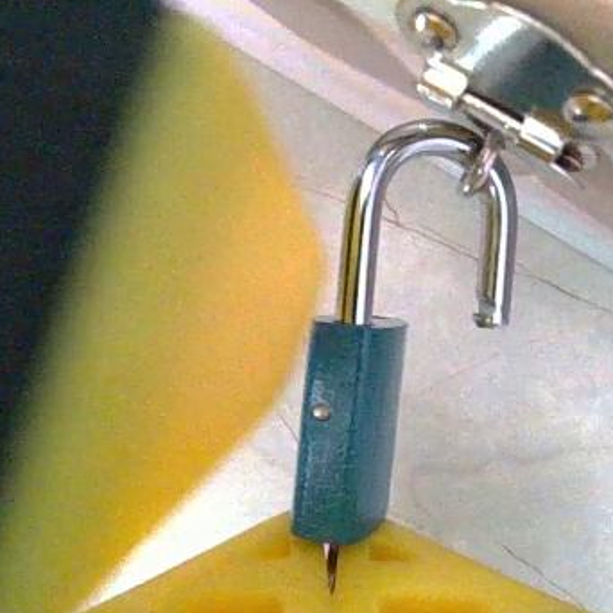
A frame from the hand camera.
How long is the metal hasp at (502,70), measured along its longest visible side in inches? Round it.
1
So how far away from us is the metal hasp at (502,70) in this picture in inches? Round it.
3
Depth estimate for the silver shackle at (440,138), please. I need it in inches. Round it.
3
